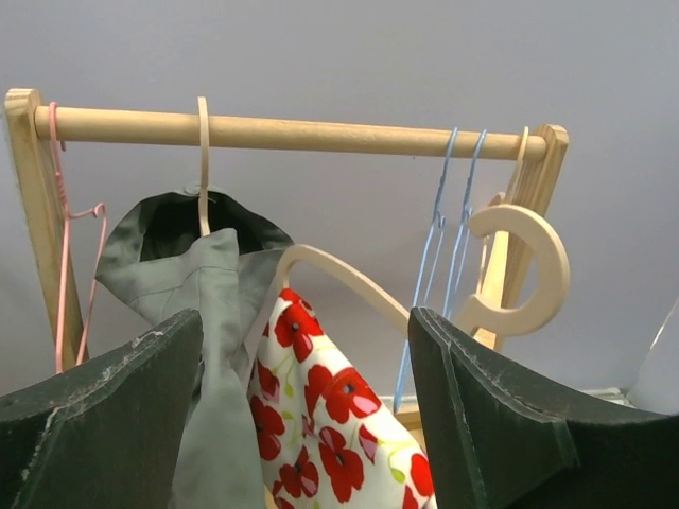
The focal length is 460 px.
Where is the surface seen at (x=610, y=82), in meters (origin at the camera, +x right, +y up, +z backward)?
(0.410, 0.261, -0.701)

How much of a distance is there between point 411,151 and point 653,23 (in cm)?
48.6

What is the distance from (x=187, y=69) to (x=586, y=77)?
0.575m

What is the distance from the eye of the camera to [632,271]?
897mm

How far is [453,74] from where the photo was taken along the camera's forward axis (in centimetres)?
65.5

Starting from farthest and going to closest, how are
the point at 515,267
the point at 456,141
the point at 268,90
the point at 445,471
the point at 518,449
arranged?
the point at 268,90 → the point at 515,267 → the point at 456,141 → the point at 445,471 → the point at 518,449

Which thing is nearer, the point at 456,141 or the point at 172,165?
the point at 456,141

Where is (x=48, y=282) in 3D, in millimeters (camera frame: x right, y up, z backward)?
(-272, -26, -419)

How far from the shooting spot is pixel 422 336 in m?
0.128

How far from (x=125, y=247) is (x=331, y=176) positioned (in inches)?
12.74

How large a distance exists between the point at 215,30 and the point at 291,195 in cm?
24.3

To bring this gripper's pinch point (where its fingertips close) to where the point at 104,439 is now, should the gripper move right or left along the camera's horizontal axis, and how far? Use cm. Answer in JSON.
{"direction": "left", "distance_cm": 3.1}

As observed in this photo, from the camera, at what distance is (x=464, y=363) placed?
9.6 cm

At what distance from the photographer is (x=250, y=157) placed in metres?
0.659

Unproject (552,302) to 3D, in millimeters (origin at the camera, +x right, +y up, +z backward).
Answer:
(116, -26, -251)

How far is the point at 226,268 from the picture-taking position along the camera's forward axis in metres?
0.393

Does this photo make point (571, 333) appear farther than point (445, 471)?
Yes

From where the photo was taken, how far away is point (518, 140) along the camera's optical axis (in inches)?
19.62

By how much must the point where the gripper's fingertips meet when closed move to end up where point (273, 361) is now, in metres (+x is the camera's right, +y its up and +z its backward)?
(-0.059, -0.091, -0.330)

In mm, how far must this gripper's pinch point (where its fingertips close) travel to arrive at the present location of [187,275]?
290

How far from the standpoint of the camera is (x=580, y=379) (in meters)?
1.024

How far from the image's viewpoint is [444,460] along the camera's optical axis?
4.23 inches

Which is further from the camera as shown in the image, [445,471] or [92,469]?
[445,471]

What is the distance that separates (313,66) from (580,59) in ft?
1.290

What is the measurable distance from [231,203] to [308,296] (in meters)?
0.297

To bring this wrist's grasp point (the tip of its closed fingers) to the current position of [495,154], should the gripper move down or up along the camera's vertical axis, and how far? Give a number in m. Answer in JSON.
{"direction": "up", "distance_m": 0.128}

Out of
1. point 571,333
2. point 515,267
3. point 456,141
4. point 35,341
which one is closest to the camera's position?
point 456,141
